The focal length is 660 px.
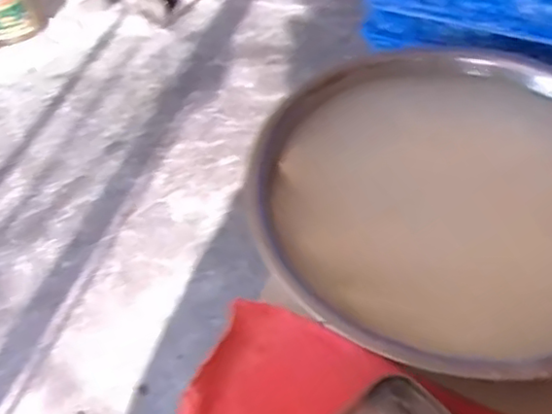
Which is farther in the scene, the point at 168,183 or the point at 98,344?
the point at 168,183

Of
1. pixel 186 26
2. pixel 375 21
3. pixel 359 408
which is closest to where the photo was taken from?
pixel 359 408

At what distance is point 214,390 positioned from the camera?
0.61 meters

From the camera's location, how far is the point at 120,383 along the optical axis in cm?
146.0

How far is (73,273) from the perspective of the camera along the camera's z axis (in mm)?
1653

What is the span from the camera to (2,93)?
2146 mm

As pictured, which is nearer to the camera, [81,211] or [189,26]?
[81,211]

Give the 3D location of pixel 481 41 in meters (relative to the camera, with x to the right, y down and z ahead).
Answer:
(0.239, -0.193, 0.772)

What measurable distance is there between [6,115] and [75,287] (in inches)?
31.40

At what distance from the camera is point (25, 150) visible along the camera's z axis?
6.266ft

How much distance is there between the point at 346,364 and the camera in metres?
0.60

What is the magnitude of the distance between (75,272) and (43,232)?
154mm

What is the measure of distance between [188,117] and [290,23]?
528mm

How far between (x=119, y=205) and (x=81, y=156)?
24.4 centimetres

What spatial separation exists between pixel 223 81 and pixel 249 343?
5.059ft

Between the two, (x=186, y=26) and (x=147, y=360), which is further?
(x=186, y=26)

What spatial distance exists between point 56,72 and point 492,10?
73.47 inches

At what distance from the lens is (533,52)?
764 millimetres

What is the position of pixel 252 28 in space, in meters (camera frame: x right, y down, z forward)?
(-0.081, -0.596, 2.188)

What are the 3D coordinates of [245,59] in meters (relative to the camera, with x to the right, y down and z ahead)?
(-0.101, -0.479, 2.132)

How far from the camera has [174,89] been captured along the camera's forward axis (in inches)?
78.79

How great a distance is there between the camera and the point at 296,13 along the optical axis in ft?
7.25

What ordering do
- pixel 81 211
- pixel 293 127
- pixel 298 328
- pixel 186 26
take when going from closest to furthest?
1. pixel 298 328
2. pixel 293 127
3. pixel 81 211
4. pixel 186 26
